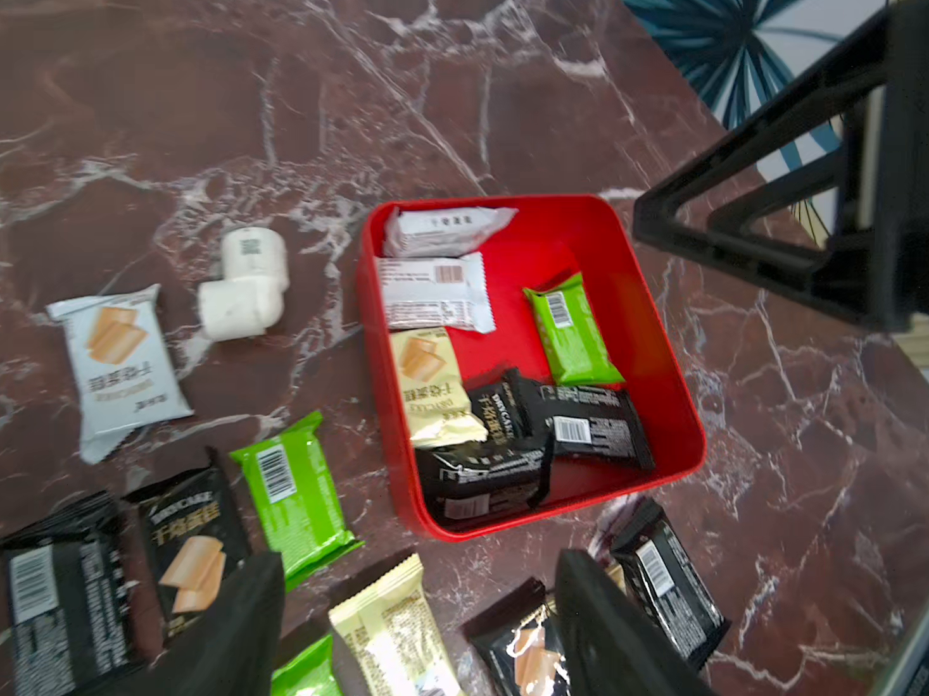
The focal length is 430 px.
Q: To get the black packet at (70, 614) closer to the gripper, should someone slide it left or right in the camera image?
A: Right.
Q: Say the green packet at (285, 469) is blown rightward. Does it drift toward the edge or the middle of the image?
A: The middle.
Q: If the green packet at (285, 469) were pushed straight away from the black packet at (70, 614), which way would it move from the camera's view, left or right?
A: Right.
